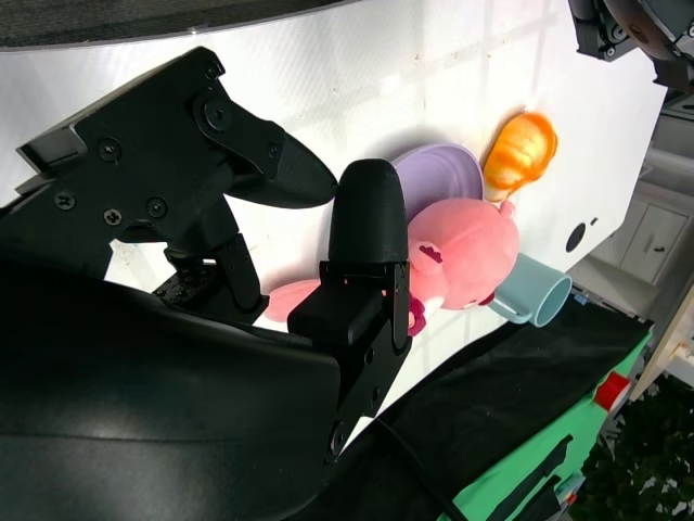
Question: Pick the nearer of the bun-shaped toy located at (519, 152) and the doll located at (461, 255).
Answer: The doll.

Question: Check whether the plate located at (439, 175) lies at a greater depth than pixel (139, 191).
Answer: Yes.

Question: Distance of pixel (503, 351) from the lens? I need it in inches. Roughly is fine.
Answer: 40 in.

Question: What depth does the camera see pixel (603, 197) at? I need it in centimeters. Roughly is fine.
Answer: 75 cm.

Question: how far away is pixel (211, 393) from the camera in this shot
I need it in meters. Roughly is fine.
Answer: 0.06 m.

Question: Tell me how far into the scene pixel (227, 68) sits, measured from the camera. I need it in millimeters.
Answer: 261 mm.

